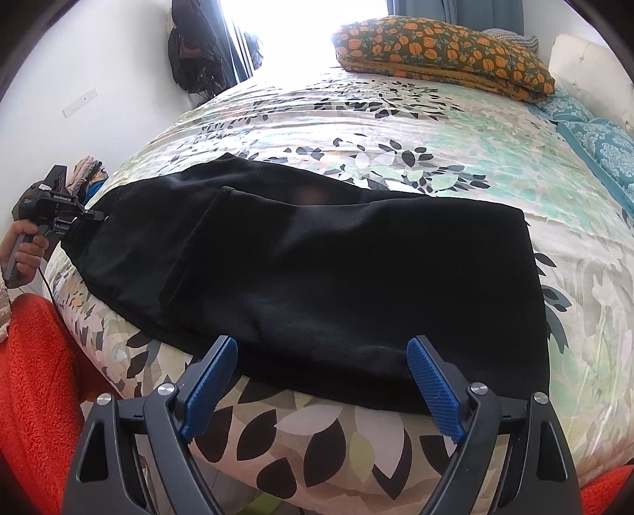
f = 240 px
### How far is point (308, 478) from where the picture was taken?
10.9 centimetres

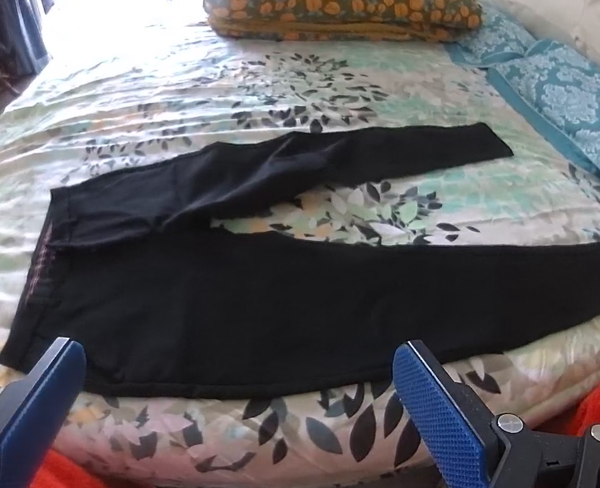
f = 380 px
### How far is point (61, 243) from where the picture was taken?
46.4 centimetres

